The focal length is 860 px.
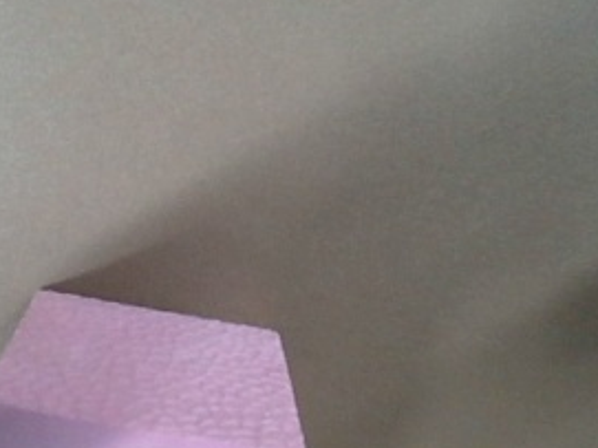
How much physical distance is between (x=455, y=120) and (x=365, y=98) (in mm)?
21

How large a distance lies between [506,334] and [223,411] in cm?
8.3

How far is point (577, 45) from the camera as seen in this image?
19.6 cm

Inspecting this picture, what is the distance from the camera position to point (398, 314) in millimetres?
207

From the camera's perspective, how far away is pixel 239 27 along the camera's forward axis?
0.187 meters

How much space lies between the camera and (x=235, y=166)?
0.638 feet

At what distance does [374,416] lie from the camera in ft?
0.701

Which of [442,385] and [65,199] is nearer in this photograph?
[65,199]

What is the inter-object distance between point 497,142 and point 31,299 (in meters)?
0.114

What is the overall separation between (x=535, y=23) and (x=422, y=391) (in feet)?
0.293

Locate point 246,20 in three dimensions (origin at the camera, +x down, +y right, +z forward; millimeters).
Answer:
(-44, -12, 187)

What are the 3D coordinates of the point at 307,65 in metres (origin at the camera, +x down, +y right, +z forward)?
(-0.035, 0.002, 0.191)

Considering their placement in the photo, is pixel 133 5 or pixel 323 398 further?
pixel 323 398

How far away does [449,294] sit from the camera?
0.207 m

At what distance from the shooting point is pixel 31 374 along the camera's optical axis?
155 mm

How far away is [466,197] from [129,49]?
8.3 centimetres

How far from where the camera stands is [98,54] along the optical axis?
185 millimetres

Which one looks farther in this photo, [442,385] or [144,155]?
[442,385]

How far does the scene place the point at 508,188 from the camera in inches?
7.97

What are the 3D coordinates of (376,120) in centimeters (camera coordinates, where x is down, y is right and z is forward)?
(-2.3, 1.7, 19.5)

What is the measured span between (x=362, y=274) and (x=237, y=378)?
45mm
